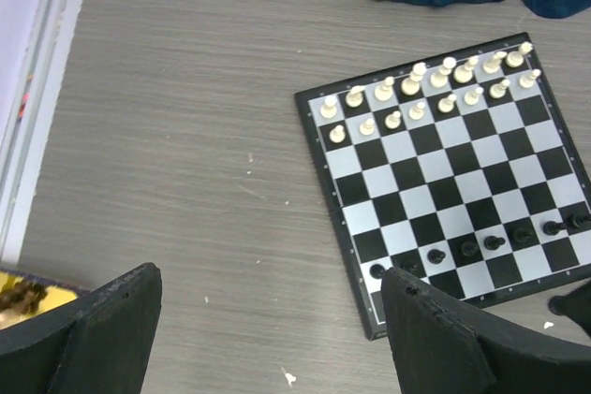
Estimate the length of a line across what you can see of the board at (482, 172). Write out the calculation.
True size: about 28.3 cm
Endpoints: (331, 218), (574, 145)
Apparent size = sqrt((574 - 331)^2 + (218 - 145)^2) = 254 px
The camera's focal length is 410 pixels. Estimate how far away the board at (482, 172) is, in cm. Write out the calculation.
Depth = focal length * true size / apparent size = 410 * 28.3 / 254 = 45.7 cm
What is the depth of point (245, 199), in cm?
45.7
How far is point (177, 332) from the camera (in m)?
0.44
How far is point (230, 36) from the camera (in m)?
0.49
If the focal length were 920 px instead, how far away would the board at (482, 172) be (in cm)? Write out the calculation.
Depth = focal length * true size / apparent size = 920 * 28.3 / 254 = 102.5 cm
